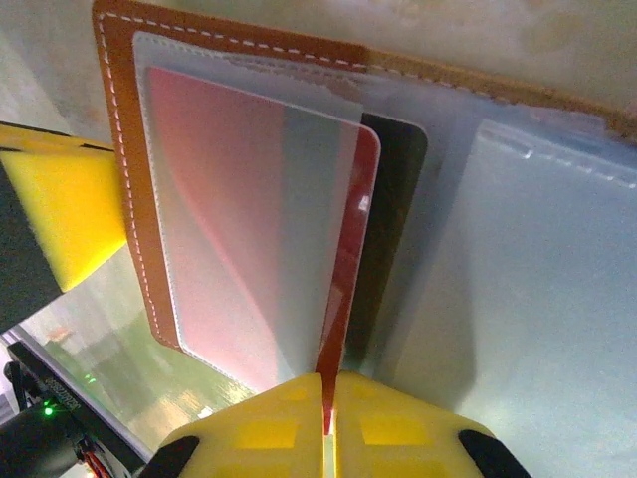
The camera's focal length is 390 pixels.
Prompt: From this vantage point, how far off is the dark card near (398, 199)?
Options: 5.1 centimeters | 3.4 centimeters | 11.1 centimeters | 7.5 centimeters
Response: 7.5 centimeters

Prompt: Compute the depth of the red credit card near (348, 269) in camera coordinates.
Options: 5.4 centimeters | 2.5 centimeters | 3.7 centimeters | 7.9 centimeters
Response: 7.9 centimeters

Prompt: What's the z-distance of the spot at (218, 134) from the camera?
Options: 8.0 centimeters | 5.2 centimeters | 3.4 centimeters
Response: 8.0 centimeters

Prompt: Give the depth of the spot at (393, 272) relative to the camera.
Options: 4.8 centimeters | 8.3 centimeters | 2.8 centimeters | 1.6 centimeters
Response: 8.3 centimeters

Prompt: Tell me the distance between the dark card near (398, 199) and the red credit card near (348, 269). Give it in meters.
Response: 0.017 meters.

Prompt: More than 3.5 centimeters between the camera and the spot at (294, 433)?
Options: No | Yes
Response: Yes

